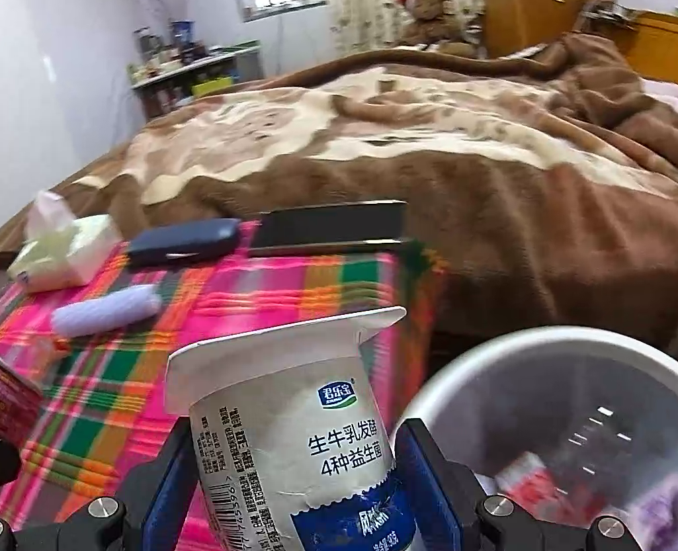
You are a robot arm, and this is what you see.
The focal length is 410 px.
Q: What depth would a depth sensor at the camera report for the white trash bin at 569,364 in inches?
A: 9.8 in.
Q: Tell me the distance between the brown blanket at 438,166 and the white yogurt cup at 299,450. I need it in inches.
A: 22.3 in.
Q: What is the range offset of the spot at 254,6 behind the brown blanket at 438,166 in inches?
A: 64.8 in.
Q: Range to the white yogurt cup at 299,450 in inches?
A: 3.3 in.
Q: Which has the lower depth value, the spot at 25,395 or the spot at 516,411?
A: The spot at 25,395.
